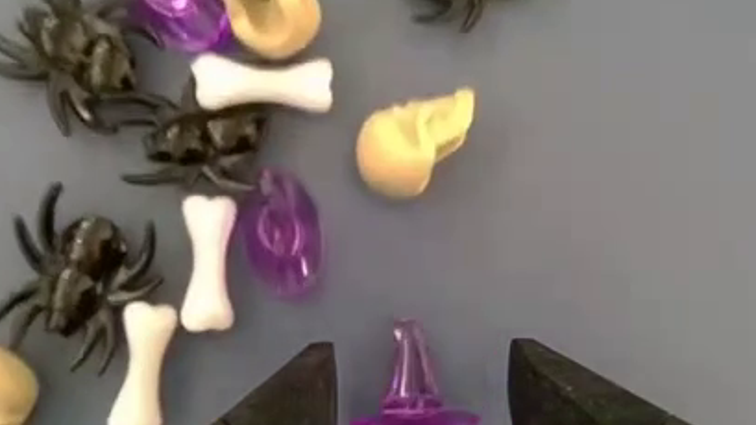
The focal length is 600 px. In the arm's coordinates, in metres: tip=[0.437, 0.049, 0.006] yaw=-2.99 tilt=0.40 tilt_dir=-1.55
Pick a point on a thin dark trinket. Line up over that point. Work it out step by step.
Thin dark trinket: pixel (87, 283)
Where the gripper would land: (417, 379)
Offset right in the picture ≈ -0.060 m
Offset up in the picture ≈ 0.018 m
Picture right, in the arm's axes = (cos(yaw), sin(yaw)) = (cos(-2.99), sin(-2.99)) = (-0.989, -0.151)
Picture up, in the arm's axes = (-sin(yaw), cos(yaw)) = (0.151, -0.989)
Move = offset right × picture right + offset up × picture up = -0.060 × (-0.989, -0.151) + 0.018 × (0.151, -0.989) = (0.062, -0.009) m
New position = tip + move = (0.437, 0.049) + (0.062, -0.009) = (0.499, 0.040) m
Distance to move = √(0.062² + (-0.009)²) = 0.063 m
Already lined up (within 0.02 m)? 0.063 ≥ 0.02, so no
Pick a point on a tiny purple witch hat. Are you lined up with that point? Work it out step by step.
Tiny purple witch hat: pixel (411, 418)
Where the gripper would land: (417, 379)
Offset right in the picture ≈ -0.002 m
Offset up in the picture ≈ -0.006 m
Picture right, in the arm's axes = (cos(yaw), sin(yaw)) = (cos(-2.99), sin(-2.99)) = (-0.989, -0.151)
Picture up, in the arm's axes = (-sin(yaw), cos(yaw)) = (0.151, -0.989)
Move = offset right × picture right + offset up × picture up = -0.002 × (-0.989, -0.151) + (-0.006) × (0.151, -0.989) = (0.001, 0.006) m
New position = tip + move = (0.437, 0.049) + (0.001, 0.006) = (0.438, 0.055) m
Distance to move = √(0.001² + 0.006²) = 0.006 m
Lined up (within 0.02 m)? 0.006 < 0.02, so yes
